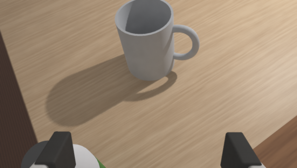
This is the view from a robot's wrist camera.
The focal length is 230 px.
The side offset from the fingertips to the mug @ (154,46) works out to 0.7 centimeters to the right.
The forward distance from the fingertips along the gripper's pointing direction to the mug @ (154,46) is 18.0 centimeters.
